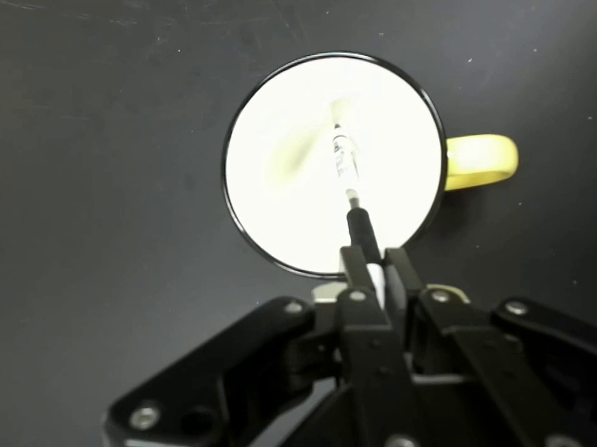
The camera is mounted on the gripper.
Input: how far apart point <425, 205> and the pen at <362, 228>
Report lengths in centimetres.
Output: 2.6 centimetres
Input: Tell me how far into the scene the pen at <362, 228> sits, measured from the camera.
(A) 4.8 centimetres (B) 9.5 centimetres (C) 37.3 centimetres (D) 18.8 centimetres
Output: D
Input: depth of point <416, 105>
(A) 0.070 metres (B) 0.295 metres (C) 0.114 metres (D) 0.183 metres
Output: D
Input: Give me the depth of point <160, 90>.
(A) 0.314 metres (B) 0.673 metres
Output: A
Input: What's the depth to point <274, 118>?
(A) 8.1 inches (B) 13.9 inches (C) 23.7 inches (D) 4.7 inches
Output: A
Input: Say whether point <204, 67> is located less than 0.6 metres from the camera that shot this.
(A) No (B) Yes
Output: B
